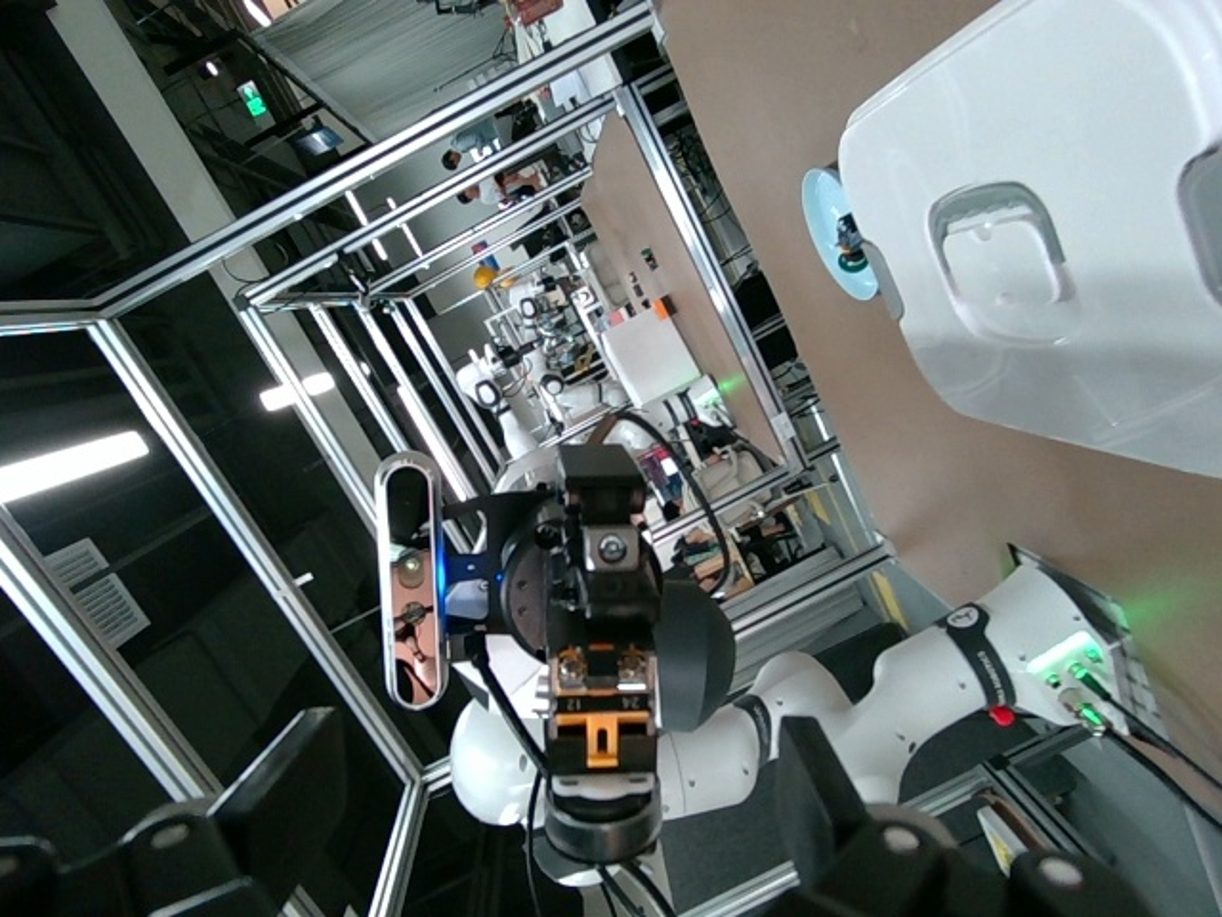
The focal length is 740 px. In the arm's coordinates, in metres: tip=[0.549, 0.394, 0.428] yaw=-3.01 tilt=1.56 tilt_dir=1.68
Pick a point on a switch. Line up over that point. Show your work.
Switch: at (606, 736)
Going straight down, the gripper lands: right of the image
Gap right in the image: about 0.067 m (measured in the arm's xy plane; from this camera angle, the point appears left of the landing spot)
Gap up in the image: about -0.147 m
Image right, in the arm's axes = (cos(yaw), sin(yaw)) = (cos(-3.01), sin(-3.01)) = (-0.991, -0.131)
Image up, in the arm's axes = (-sin(yaw), cos(yaw)) = (0.131, -0.991)
Move = gap right * image right + gap up * image up = 0.067 * (-0.991, -0.131) + (-0.147) * (0.131, -0.991) = (-0.086, 0.137) m
Goal = tip + move = (0.549, 0.394) + (-0.086, 0.137) = (0.463, 0.531) m
Length of the move = sqrt((-0.086)^2 + 0.137^2) = 0.162 m
Lined up before moving (within 0.02 m)? 0.162 >= 0.02, so no
